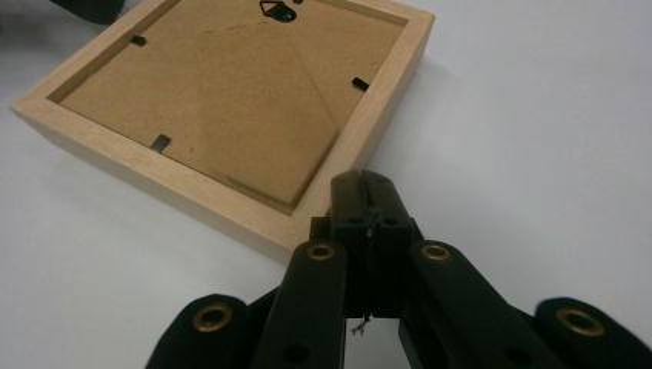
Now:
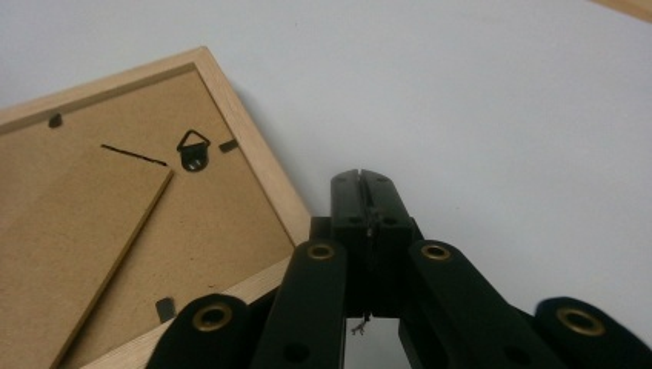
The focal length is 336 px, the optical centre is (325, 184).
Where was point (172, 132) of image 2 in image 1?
out of view
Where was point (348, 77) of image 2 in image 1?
out of view
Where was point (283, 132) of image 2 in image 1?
hidden
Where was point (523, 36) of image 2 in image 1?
out of view
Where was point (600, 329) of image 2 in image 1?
on the gripper
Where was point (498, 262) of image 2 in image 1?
[574, 126]
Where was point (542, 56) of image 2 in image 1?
out of view
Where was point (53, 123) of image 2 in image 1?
out of view
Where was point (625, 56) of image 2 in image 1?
out of view
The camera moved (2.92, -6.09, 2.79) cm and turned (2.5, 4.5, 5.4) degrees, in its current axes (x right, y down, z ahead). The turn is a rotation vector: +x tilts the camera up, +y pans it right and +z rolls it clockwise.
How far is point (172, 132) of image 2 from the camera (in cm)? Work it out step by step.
Same point in image 1: out of view, so can't triangulate
Depth ≈ 13.1 cm
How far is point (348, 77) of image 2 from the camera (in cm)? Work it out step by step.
Same point in image 1: out of view, so can't triangulate
Depth ≈ 18.9 cm
